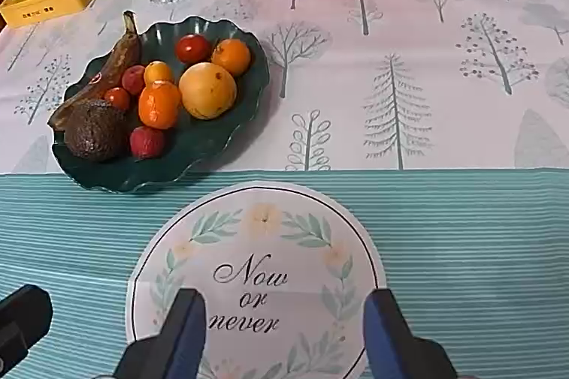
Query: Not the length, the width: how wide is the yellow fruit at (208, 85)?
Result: 5.2cm.
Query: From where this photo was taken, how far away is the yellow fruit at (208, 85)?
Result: 40.9cm.
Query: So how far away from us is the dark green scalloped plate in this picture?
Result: 42.9cm.
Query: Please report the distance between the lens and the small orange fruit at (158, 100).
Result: 40.2cm.
